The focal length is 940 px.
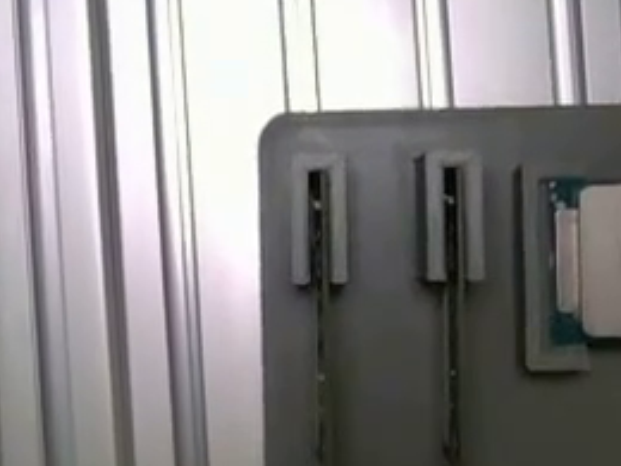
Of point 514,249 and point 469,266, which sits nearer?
point 469,266

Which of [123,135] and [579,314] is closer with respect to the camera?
[579,314]

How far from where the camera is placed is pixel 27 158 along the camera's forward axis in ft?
0.921

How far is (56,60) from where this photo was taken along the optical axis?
28.2 cm

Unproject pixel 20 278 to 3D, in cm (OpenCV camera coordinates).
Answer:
(-8.7, 1.4, 27.8)

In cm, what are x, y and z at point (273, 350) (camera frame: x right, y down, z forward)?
(-1.1, 3.4, 27.2)

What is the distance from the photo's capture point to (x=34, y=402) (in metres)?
0.277

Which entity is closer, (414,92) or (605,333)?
(605,333)

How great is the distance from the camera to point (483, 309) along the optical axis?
272 mm

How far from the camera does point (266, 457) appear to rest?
0.888 ft

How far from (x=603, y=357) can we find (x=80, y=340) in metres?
0.153

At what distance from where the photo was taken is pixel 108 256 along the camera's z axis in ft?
0.916

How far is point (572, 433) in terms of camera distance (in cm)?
27.0

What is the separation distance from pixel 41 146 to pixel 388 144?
10.3 cm

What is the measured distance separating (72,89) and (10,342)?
0.256ft

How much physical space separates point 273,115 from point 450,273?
0.233 feet

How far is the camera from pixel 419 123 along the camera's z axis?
0.899 feet

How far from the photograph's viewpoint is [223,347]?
27.6 centimetres

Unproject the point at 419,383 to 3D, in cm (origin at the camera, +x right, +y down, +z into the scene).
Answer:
(3.1, 4.3, 27.0)

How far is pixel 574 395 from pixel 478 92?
93 mm

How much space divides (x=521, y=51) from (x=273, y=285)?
0.331ft
